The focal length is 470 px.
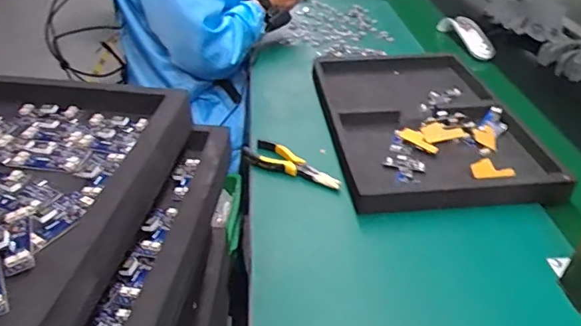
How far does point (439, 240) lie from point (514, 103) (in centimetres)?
51.2

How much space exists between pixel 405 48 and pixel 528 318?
2.314ft

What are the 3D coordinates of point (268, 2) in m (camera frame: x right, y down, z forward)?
(-0.047, -0.347, 1.026)

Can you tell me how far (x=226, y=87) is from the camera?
1.086 m

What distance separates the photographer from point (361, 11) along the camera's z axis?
1258 millimetres

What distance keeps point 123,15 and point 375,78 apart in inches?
21.82

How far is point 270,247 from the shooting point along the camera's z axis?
1.881 ft

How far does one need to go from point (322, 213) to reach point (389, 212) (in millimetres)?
87

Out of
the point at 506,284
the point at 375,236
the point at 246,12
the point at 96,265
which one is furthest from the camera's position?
the point at 246,12

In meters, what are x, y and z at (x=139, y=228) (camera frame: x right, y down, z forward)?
(-0.117, 0.051, 0.365)

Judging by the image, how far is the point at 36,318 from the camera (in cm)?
25.1

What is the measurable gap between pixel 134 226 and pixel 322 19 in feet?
3.251

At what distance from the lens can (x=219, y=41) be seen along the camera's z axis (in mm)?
928

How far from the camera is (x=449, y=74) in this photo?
3.137 ft

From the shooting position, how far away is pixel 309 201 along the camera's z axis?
0.647 m

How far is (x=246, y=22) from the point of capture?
101.2 centimetres

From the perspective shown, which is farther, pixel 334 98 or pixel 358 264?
pixel 334 98

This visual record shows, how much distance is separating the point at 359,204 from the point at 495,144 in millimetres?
263

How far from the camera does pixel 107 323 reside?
317 mm

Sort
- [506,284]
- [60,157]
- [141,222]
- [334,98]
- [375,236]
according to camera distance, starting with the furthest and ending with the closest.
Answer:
[334,98]
[375,236]
[506,284]
[60,157]
[141,222]

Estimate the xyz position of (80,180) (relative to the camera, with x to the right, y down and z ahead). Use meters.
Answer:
(-0.168, 0.014, 0.378)

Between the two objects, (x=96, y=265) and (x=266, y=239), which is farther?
(x=266, y=239)

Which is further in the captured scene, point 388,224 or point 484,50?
point 484,50
